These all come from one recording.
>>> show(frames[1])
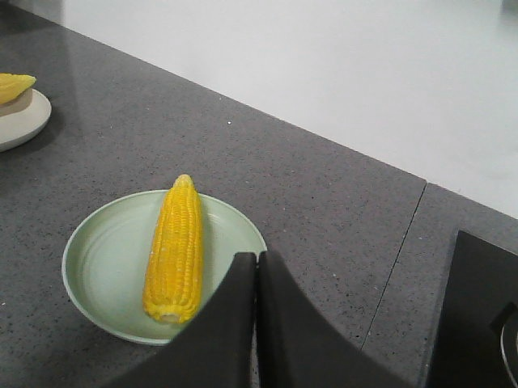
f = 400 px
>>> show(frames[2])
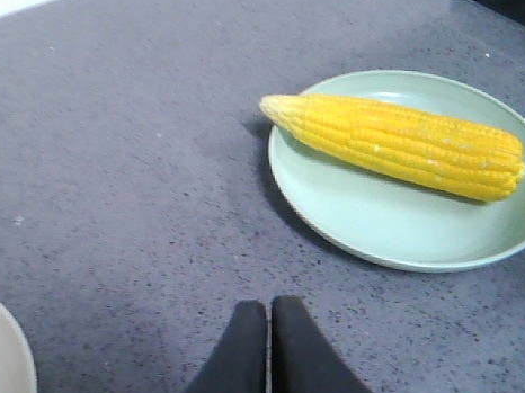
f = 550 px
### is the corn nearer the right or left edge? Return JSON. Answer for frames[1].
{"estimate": "left"}

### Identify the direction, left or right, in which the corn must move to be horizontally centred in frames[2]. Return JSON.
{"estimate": "left"}

